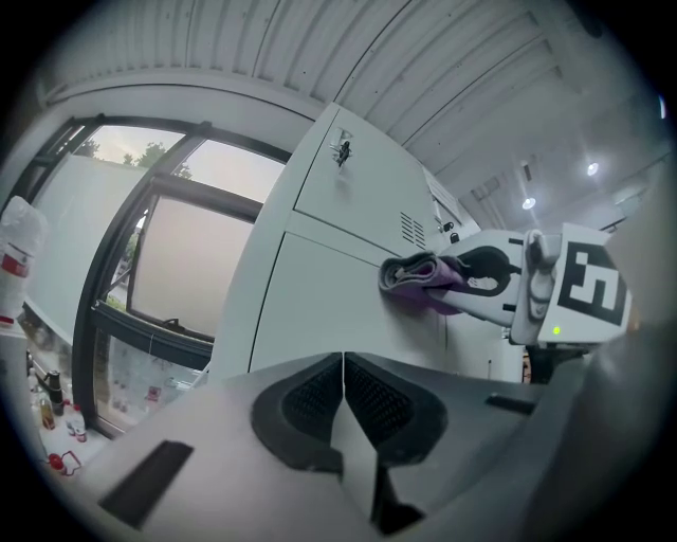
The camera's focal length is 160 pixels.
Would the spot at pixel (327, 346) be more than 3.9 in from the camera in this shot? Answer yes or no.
yes
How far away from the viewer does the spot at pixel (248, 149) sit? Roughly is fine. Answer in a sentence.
Measured from the camera, the spot at pixel (248, 149) is 40 in away.
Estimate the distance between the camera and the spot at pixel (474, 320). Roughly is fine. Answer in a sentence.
The camera is separated from the spot at pixel (474, 320) by 13 in.
